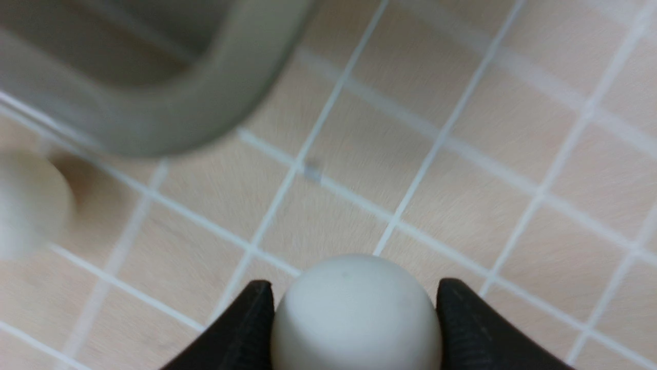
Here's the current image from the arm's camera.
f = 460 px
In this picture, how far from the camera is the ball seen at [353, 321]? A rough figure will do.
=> 10cm
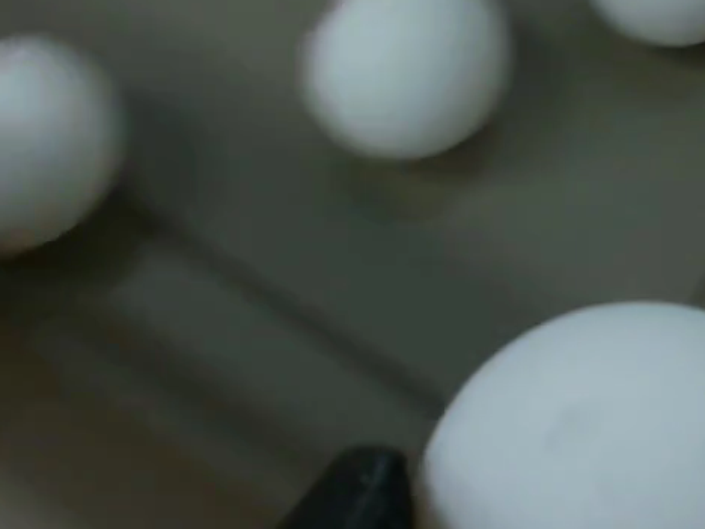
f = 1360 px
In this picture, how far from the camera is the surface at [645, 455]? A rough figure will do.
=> 10cm
